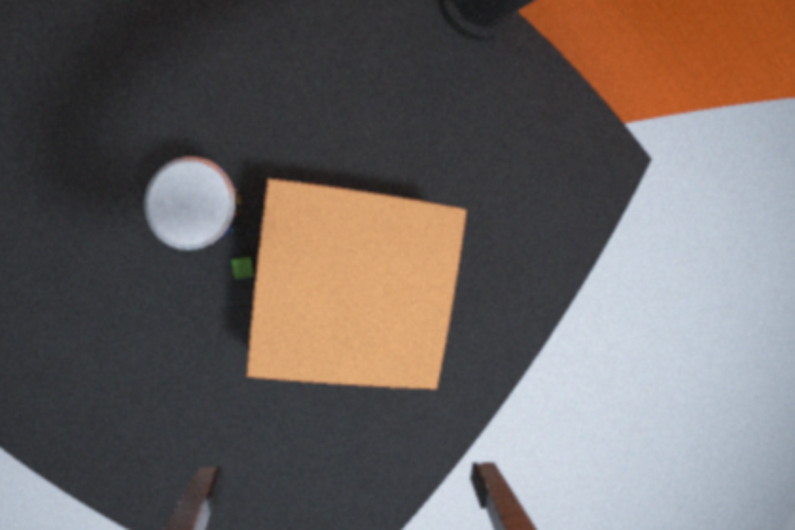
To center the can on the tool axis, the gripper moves 118 millimetres left and 72 millimetres up.
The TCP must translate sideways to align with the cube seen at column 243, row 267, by 99 millimetres left.
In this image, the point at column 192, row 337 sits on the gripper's left.
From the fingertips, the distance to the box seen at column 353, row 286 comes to 257 millimetres.
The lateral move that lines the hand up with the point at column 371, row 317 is 25 millimetres right.
